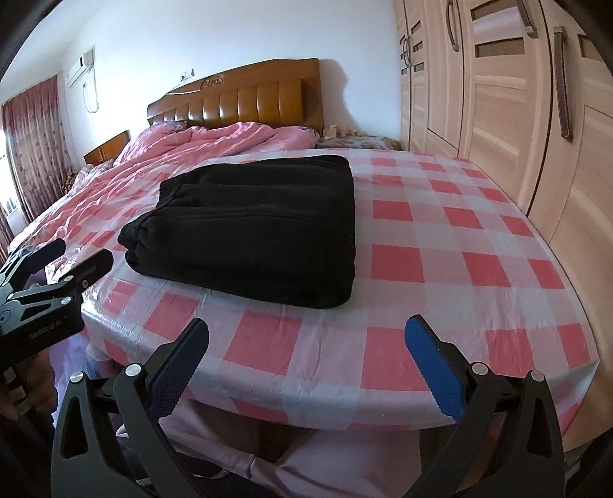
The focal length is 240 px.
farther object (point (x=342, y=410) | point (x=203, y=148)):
Point (x=203, y=148)
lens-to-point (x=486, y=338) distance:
16 cm
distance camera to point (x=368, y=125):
165 cm
